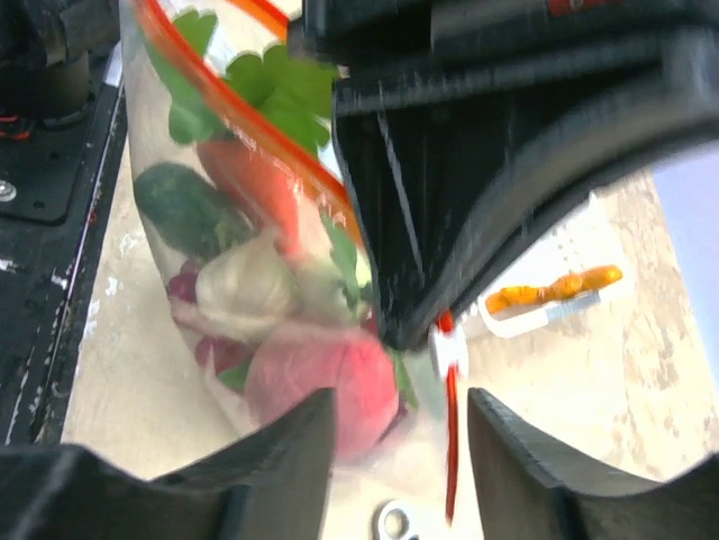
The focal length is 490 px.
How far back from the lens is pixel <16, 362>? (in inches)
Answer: 12.3 inches
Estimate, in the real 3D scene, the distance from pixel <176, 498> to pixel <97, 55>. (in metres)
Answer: 0.447 metres
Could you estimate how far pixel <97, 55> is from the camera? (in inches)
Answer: 15.9 inches
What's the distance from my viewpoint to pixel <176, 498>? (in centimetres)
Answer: 4.5 centimetres
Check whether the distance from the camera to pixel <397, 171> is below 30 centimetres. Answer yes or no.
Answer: yes
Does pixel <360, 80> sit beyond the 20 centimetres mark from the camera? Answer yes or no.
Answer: no
